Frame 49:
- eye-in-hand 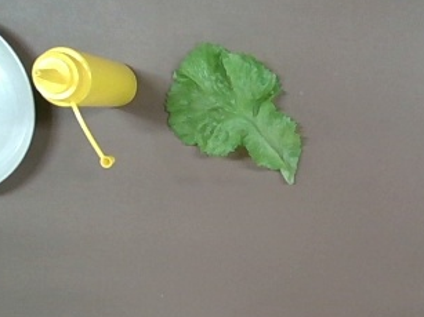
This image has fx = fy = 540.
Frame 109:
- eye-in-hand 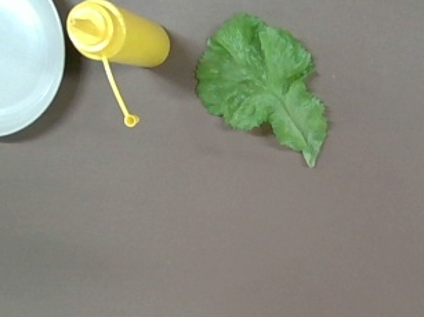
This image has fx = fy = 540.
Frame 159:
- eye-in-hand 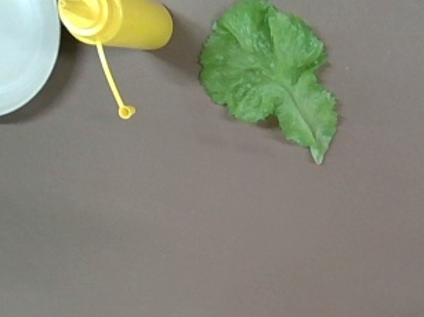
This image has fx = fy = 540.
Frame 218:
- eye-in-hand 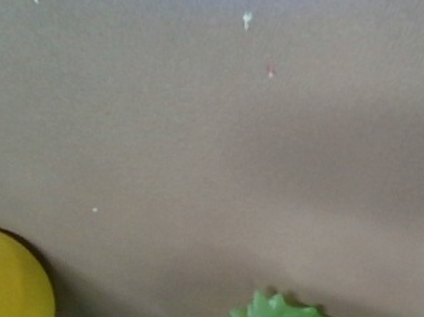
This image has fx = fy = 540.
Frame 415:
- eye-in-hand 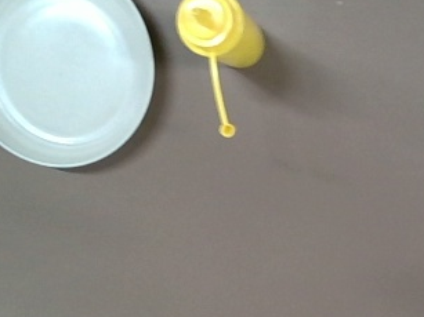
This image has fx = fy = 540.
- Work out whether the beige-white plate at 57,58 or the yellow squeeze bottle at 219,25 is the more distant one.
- The beige-white plate.
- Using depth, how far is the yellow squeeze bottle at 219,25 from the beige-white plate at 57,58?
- About 0.239 m.
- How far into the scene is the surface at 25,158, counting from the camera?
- About 0.572 m.
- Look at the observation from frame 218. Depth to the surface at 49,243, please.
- About 0.179 m.
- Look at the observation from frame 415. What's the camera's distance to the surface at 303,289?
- About 0.545 m.
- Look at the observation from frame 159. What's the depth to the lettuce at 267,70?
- About 0.535 m.
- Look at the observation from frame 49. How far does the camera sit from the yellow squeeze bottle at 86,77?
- About 0.473 m.
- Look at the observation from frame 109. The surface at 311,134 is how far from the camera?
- About 0.569 m.
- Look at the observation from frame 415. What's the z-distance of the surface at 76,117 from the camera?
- About 0.572 m.
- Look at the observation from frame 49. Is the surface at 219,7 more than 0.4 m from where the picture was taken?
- Yep.
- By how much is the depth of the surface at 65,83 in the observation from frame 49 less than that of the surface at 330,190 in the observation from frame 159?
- 0.088 m.
